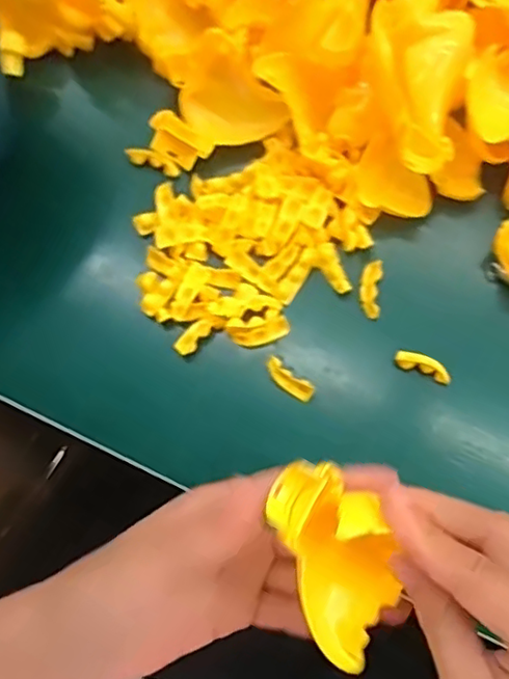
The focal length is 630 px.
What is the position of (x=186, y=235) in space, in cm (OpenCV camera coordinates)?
(-3.5, -5.3, 34.7)

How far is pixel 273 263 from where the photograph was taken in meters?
0.34

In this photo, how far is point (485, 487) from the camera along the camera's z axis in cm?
30.6

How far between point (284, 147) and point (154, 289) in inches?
4.08

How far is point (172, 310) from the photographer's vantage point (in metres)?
0.34

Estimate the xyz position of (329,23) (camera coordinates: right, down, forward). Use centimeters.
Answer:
(3.7, -14.9, 32.6)

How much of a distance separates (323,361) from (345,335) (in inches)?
0.72

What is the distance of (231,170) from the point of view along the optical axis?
0.36 metres

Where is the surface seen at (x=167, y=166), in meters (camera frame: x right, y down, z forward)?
(-0.046, -0.092, 0.368)

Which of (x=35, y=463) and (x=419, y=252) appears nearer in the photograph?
(x=419, y=252)

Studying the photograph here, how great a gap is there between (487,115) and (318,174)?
89 mm

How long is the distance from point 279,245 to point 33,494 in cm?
31.4

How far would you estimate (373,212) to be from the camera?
1.127 ft

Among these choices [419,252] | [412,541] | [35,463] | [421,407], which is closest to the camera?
[412,541]

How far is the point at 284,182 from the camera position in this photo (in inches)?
13.86

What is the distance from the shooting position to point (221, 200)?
346mm

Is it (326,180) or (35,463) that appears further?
(35,463)

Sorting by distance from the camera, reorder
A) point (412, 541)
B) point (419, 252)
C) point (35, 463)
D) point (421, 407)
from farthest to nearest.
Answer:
1. point (35, 463)
2. point (419, 252)
3. point (421, 407)
4. point (412, 541)

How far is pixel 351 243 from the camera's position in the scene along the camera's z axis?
0.34m

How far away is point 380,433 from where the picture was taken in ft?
1.04

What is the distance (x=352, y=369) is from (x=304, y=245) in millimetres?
70

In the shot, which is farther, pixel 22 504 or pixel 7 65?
pixel 22 504

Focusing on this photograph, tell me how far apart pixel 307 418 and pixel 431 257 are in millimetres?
115
